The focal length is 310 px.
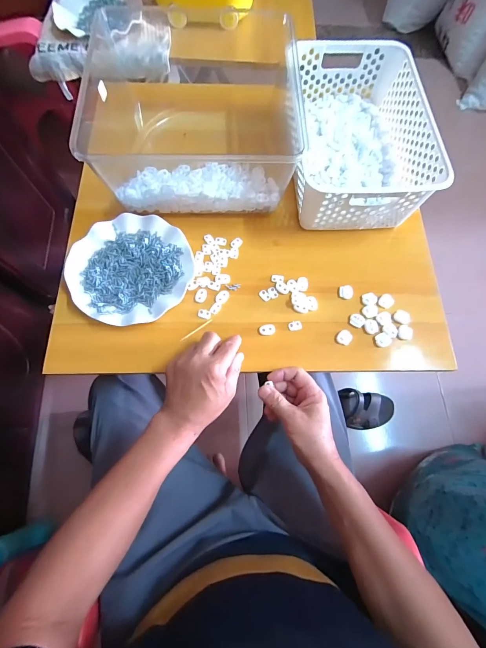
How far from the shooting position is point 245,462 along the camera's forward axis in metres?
0.532

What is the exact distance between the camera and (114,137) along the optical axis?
60.4 cm

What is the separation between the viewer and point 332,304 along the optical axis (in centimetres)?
47.9

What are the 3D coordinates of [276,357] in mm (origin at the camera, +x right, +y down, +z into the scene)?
(52, 52, 471)

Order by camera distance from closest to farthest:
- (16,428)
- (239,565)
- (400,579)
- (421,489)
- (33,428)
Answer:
1. (400,579)
2. (239,565)
3. (421,489)
4. (16,428)
5. (33,428)

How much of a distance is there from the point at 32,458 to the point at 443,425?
3.891ft

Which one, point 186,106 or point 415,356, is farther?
point 186,106

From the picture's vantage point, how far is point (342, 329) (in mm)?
464

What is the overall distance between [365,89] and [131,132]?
17.83 inches

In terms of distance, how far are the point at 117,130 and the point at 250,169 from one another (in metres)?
0.284

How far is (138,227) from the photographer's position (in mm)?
494

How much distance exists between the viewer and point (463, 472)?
636 mm

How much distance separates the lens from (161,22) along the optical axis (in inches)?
26.29

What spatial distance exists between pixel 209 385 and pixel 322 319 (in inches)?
8.12

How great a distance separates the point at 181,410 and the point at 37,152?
85.0 cm

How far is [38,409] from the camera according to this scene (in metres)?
0.864

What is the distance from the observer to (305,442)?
374mm

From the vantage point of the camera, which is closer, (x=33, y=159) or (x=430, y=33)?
(x=33, y=159)

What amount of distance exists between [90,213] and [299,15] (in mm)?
648

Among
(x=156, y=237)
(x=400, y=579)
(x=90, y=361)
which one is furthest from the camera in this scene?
(x=156, y=237)

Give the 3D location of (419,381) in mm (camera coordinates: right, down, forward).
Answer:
(583, 189, 1012)

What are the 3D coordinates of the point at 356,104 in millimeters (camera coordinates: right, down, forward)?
(210, -406, 565)

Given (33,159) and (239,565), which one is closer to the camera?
(239,565)
